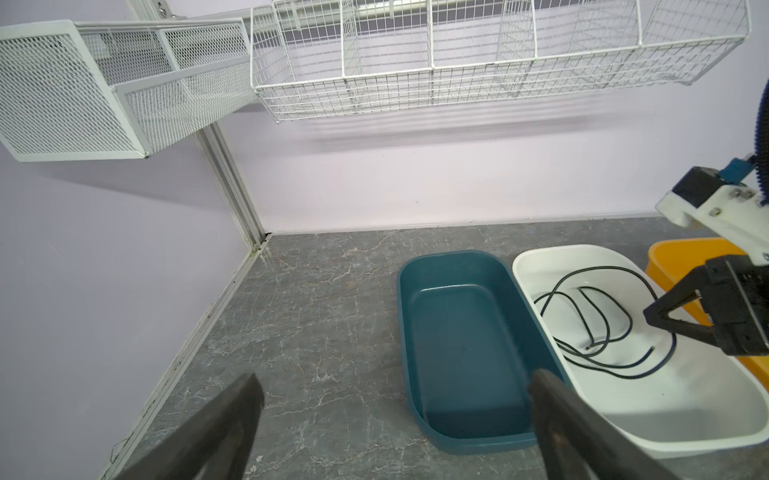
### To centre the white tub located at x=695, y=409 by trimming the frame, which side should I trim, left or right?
left

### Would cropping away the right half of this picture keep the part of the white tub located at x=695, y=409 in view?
no

